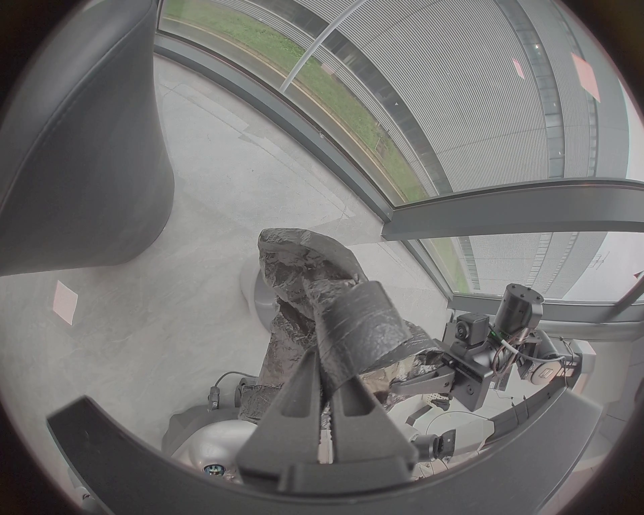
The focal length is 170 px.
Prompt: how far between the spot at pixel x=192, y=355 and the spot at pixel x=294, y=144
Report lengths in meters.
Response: Best guess: 0.755 m.

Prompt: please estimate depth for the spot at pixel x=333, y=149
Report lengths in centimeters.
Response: About 60.5 cm from the camera.

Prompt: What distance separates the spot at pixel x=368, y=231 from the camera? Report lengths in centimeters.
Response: It's about 78.6 cm away.

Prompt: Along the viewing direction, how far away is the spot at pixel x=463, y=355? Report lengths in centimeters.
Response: 15.3 cm or so.

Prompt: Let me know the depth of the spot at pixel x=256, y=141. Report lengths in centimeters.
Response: It's about 47.7 cm away.

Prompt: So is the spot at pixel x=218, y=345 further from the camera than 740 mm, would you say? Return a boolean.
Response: False

